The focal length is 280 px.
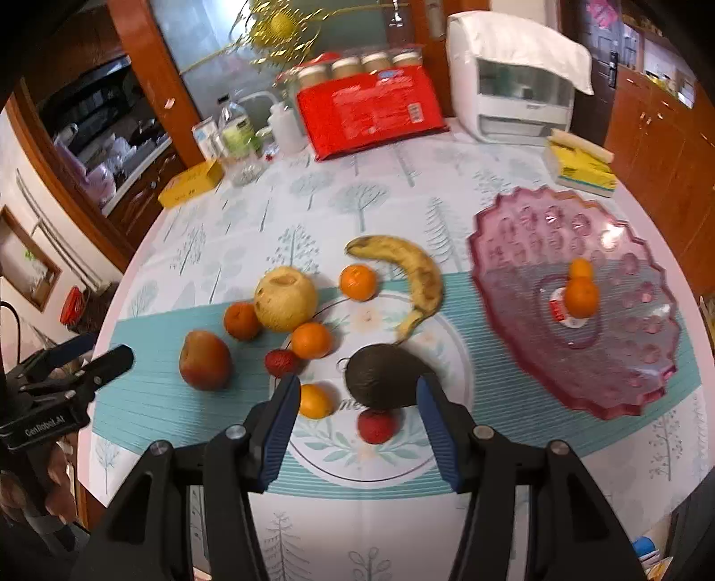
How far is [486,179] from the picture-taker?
15.20 inches

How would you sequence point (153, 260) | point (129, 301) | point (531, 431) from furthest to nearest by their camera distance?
1. point (153, 260)
2. point (129, 301)
3. point (531, 431)

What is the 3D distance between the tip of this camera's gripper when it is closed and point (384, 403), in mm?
92

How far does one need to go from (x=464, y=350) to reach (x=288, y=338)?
0.189m

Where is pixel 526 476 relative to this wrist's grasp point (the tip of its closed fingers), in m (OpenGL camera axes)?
(0.048, -0.013, 0.072)

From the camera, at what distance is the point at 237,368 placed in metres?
0.290

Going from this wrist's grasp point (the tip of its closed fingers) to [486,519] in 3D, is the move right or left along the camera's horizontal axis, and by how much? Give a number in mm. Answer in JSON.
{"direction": "right", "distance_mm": 27}

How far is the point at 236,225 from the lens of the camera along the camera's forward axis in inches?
17.33

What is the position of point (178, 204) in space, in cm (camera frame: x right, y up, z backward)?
(-47.2, 27.1, -56.7)

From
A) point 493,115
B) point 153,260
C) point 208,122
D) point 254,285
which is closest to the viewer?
point 254,285

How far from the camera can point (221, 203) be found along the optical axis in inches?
19.71

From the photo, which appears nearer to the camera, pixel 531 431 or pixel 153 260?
pixel 531 431

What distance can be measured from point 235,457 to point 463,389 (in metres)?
0.218

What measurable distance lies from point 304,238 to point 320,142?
23.6 cm

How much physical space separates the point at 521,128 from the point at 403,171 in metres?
0.300

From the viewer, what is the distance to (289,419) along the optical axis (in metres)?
0.096

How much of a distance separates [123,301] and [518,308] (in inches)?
26.67

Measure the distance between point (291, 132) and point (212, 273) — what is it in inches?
14.71

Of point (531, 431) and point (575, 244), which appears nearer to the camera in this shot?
point (531, 431)

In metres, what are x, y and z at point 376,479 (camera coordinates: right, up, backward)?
(0.016, -0.152, -0.207)

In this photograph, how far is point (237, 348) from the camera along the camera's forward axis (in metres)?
0.303

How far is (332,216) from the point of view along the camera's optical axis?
395 millimetres

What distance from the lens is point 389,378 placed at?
20.7 centimetres

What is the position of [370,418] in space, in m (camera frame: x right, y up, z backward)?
(0.010, -0.091, -0.212)

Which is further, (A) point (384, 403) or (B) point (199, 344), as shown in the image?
(B) point (199, 344)

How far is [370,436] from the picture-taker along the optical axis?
0.207m

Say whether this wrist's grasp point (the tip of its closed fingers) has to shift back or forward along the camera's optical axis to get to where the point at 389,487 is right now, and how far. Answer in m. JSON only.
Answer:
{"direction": "forward", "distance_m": 0.072}
